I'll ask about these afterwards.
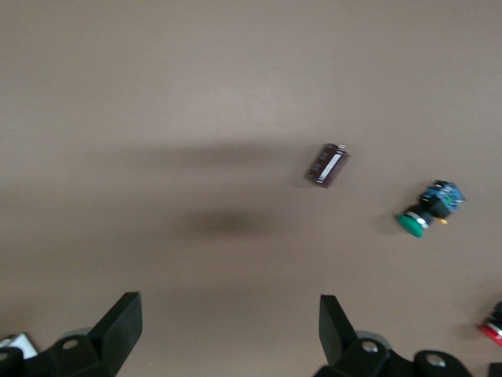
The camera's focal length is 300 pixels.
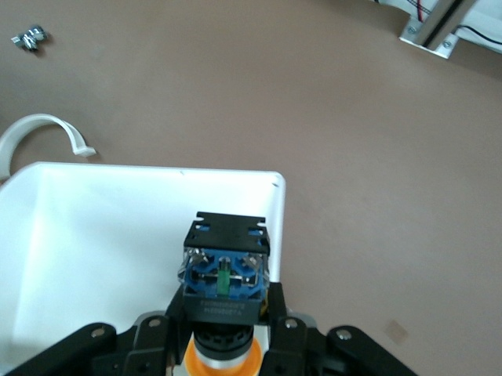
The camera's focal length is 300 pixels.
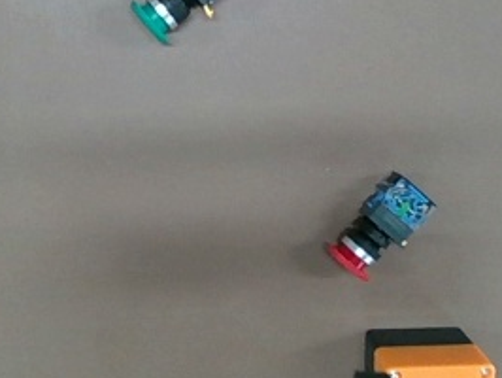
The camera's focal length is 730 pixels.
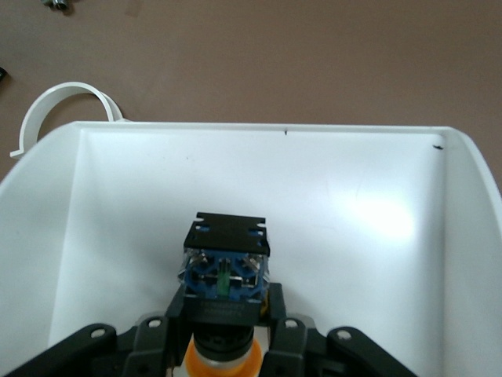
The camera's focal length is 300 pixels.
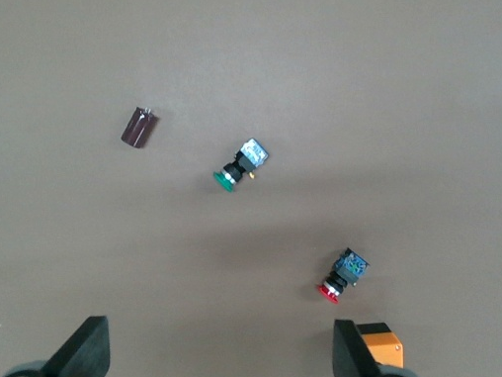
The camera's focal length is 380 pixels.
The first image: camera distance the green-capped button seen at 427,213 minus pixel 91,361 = 29.7 cm
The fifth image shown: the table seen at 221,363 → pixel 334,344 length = 51.3 cm
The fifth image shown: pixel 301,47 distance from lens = 53.2 cm
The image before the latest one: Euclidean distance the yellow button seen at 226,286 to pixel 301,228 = 8.2 cm
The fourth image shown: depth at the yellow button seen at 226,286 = 12.7 cm
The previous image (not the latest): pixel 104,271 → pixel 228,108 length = 28.5 cm
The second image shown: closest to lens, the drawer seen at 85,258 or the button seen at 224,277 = The button
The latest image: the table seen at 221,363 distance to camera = 60.3 cm
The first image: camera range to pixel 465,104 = 39.1 cm
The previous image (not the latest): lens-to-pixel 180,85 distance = 44.9 cm
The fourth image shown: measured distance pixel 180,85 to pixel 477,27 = 40.1 cm
